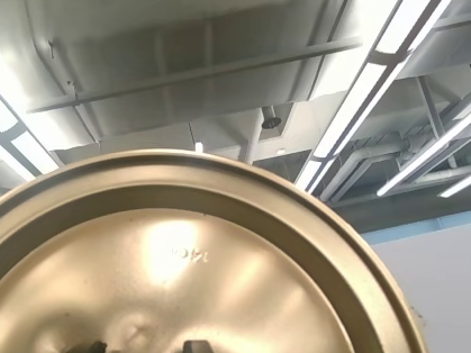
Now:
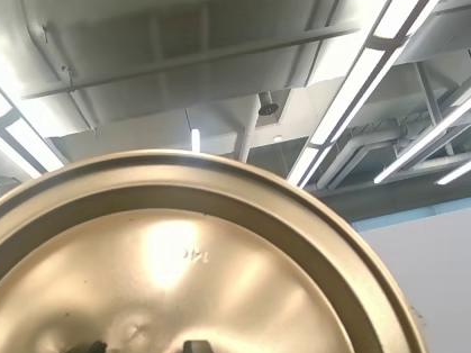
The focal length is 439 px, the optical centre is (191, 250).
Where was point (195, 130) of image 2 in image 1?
[198, 144]
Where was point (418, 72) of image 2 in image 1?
[420, 86]
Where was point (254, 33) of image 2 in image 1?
[257, 48]
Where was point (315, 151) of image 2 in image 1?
[318, 164]
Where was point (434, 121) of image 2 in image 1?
[436, 135]
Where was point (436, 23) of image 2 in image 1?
[437, 38]
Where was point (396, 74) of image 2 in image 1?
[398, 88]
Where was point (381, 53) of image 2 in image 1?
[383, 68]
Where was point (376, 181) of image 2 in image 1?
[378, 194]
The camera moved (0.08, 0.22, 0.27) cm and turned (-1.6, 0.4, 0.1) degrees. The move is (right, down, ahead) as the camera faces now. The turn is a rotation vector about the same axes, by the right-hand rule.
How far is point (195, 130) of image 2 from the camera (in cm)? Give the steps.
Match in image 1: (198, 144)
Lens distortion: small
With the camera's turn undone = (198, 144) rotated by (1.6, -0.4, -0.1) degrees = (195, 131)
Disparity in y = 131 − 130 = 1 px, too small to triangulate
Depth by eye ≈ 307.1 cm
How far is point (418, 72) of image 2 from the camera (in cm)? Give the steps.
Match in image 1: (420, 86)
Lens distortion: small
With the camera's turn undone = (420, 86) rotated by (1.6, -0.4, -0.1) degrees = (418, 72)
Disparity in x = 418 − 418 = 0 px, too small to triangulate
Depth by eye ≈ 331.2 cm
